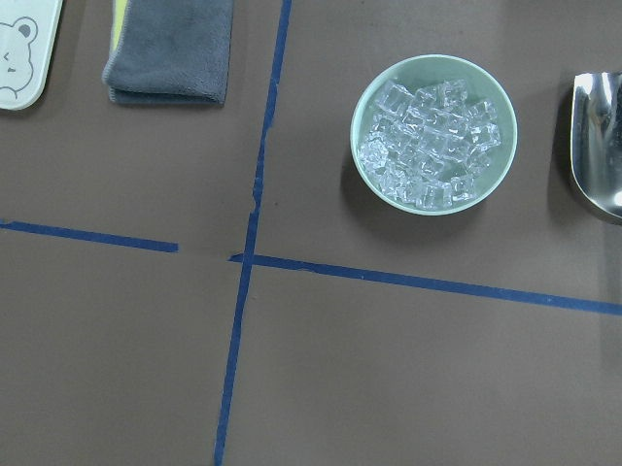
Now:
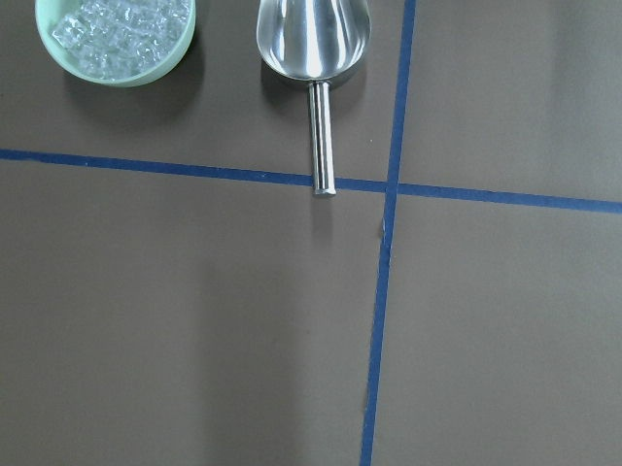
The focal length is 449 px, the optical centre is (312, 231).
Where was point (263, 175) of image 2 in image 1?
[550, 299]
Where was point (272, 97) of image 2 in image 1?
[560, 221]
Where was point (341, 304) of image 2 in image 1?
out of view
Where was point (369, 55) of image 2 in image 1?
out of view
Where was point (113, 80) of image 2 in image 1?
[434, 213]
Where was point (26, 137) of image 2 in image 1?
[303, 247]
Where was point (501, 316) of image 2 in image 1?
out of view
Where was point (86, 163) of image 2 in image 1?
[363, 277]
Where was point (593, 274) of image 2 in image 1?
out of view
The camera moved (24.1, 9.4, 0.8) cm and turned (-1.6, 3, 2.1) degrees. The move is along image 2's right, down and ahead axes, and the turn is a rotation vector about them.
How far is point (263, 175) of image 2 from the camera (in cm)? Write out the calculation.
Same point in image 1: (550, 299)
Lens distortion: small
With the camera's turn undone = (550, 299) rotated by (1.6, -3, -2.1) degrees = (522, 277)
Shift in x = 522 - 263 = 259 px
Pixels from centre = 522 - 312 = 210 px
Depth = (focal length * move right - pixels from centre * move ahead) / shift = (449 * 24.1 - 210 * 0.8) / 259 = (10820.9 - 168) / 259 = 10652.9 / 259 = 41.1 cm
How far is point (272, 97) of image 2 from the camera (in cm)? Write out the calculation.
Same point in image 1: (560, 221)
Lens distortion: small
With the camera's turn undone = (560, 221) rotated by (1.6, -3, -2.1) degrees = (530, 200)
Shift in x = 530 - 272 = 258 px
Pixels from centre = 530 - 312 = 218 px
Depth = (focal length * move right - pixels from centre * move ahead) / shift = (449 * 24.1 - 218 * 0.8) / 258 = (10820.9 - 174.4) / 258 = 10646.5 / 258 = 41.3 cm
